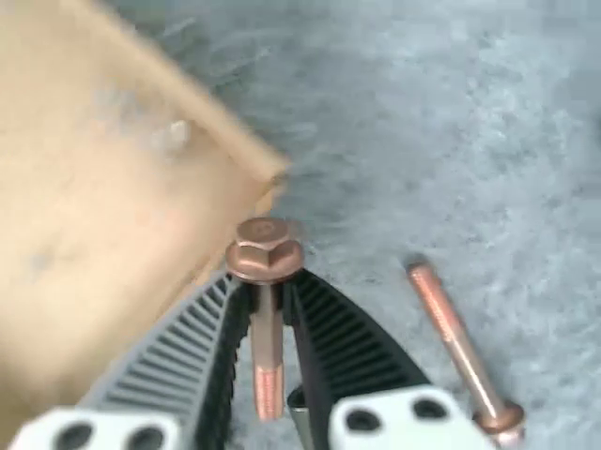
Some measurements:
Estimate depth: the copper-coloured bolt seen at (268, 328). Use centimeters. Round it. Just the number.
12
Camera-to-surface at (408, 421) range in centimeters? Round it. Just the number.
7
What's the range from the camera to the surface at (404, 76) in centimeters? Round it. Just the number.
13
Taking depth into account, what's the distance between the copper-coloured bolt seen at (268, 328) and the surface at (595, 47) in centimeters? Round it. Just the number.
13
